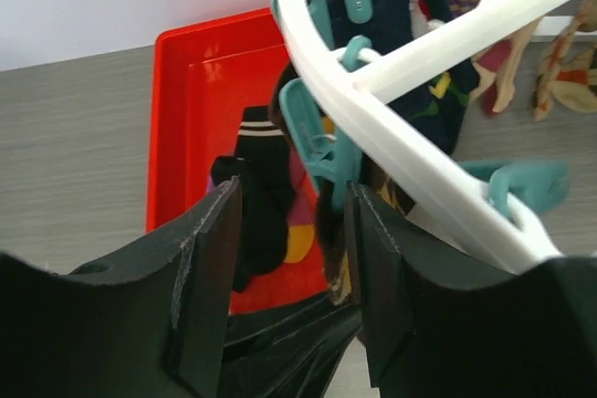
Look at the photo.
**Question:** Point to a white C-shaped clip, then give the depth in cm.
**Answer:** Not in frame.

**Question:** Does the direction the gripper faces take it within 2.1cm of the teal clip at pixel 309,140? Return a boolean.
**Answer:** True

